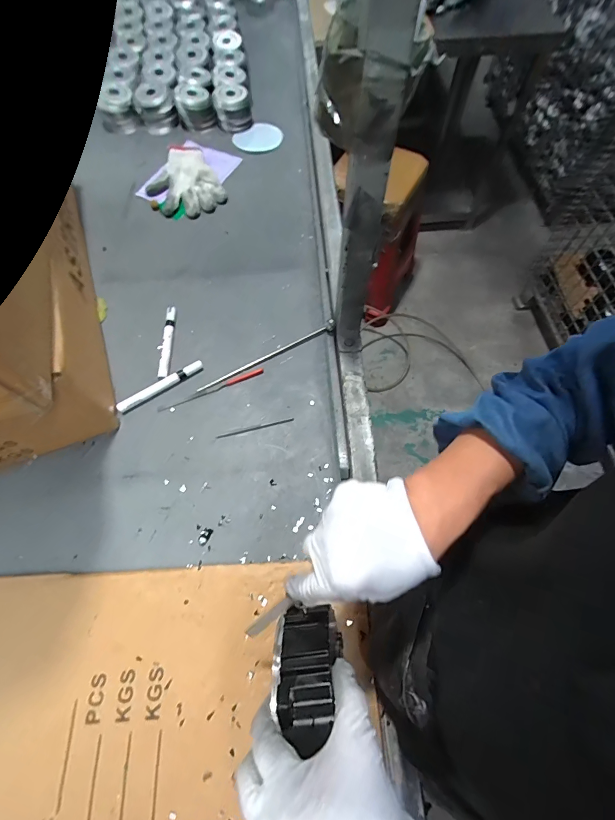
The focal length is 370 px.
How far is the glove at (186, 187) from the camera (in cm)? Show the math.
Edges: (170, 148), (213, 212)
Physical size ≈ 16.5 cm
Apparent size = √((213 - 170)² + (212 - 148)²) = 77 px
Distance = focal length × physical size / apparent size = 370 × 16.5 / 77 = 79.3 cm
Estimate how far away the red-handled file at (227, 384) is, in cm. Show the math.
Edges: (163, 408), (263, 368)
Physical size ≈ 17.3 cm
Apparent size = √((263 - 163)² + (408 - 368)²) = 108 px
Distance = focal length × physical size / apparent size = 370 × 17.3 / 108 = 59.3 cm
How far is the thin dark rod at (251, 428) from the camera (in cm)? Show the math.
Edges: (216, 438), (294, 418)
Physical size ≈ 12.3 cm
Apparent size = √((294 - 216)² + (438 - 418)²) = 81 px
Distance = focal length × physical size / apparent size = 370 × 12.3 / 81 = 56.2 cm
